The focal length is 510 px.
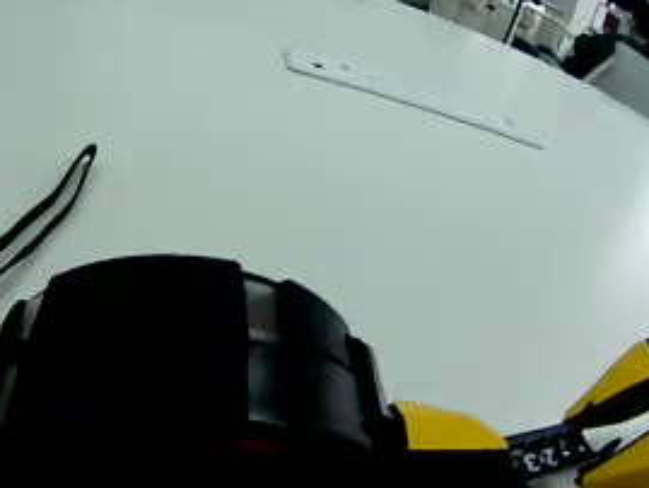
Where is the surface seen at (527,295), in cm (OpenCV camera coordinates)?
(12.1, 3.3, 28.4)

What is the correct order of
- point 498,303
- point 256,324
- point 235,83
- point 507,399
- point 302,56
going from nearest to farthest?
point 256,324 → point 507,399 → point 498,303 → point 235,83 → point 302,56

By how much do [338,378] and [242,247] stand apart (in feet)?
0.475

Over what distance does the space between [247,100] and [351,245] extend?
0.151 m

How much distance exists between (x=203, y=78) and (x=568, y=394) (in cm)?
31.6

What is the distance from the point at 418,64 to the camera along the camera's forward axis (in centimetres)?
59.7

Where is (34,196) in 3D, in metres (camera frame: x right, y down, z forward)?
(-0.127, -0.019, 0.198)

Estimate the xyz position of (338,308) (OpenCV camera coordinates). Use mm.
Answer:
(7, 28, 221)

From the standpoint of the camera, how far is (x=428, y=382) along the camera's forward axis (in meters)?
0.206

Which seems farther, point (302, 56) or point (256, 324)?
point (302, 56)

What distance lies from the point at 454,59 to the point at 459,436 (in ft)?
2.281

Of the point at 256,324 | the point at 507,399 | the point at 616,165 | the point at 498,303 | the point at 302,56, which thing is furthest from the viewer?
the point at 616,165

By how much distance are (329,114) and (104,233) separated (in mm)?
223

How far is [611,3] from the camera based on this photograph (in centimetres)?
342.1

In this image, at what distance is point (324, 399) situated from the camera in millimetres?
83

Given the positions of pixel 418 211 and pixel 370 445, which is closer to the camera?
pixel 370 445

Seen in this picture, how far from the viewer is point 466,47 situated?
837mm

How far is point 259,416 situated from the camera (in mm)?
73

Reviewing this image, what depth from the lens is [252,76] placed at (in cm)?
38.8

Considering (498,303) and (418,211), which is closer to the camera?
(498,303)

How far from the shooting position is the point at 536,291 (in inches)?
11.49

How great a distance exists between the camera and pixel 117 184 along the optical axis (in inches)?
8.93

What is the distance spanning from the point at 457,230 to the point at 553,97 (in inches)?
24.01
